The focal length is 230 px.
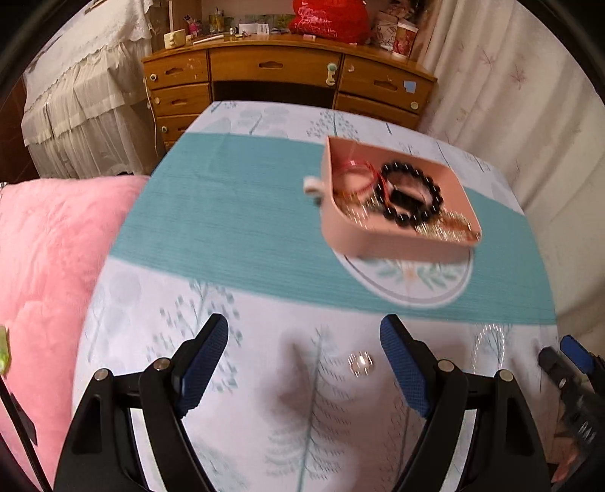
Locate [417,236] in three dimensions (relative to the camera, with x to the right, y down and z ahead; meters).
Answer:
(0.102, -0.018, 0.185)

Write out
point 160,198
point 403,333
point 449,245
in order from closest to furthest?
point 403,333 < point 449,245 < point 160,198

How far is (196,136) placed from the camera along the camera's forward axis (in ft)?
0.998

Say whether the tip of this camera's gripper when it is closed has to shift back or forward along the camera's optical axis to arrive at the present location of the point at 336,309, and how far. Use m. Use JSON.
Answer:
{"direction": "forward", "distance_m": 0.065}

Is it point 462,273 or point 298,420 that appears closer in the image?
point 298,420

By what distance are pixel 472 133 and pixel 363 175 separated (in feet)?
1.503

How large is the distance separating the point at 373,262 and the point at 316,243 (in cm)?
5.9

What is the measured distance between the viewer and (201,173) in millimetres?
262

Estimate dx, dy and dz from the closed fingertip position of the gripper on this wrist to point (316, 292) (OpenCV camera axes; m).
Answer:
(0.013, -0.004, 0.071)

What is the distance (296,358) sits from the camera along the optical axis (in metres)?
0.173

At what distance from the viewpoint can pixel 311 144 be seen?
307 millimetres

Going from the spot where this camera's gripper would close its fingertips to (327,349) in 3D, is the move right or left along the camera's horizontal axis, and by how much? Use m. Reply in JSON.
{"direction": "right", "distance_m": 0.021}

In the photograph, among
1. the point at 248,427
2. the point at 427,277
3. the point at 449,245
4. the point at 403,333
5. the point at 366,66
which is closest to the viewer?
the point at 403,333

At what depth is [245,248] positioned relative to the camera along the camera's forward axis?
0.710ft

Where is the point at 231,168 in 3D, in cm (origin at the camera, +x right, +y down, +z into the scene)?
(-8.7, -11.1, 26.9)

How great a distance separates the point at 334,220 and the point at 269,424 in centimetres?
17.6

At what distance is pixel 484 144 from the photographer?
419 mm

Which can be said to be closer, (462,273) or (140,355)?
(140,355)

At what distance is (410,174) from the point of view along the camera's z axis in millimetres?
256

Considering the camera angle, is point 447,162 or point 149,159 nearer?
point 447,162

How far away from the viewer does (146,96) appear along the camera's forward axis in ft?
2.446

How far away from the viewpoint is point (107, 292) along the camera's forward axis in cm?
17.7

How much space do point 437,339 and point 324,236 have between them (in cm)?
15.2

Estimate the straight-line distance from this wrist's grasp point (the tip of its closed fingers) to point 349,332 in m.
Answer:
0.075

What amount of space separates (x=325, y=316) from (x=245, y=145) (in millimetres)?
253

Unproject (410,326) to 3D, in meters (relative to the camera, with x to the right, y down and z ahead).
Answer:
(0.101, 0.064, 0.192)

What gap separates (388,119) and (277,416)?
96.3 centimetres
